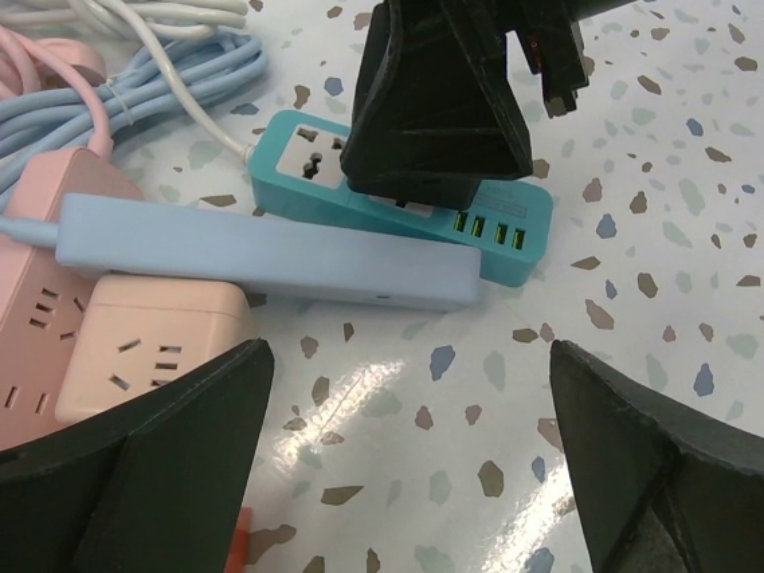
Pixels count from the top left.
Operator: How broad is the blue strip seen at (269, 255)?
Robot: 0.032 m
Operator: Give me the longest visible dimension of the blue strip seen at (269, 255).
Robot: 0.168 m
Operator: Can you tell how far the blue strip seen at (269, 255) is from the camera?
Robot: 0.212 m
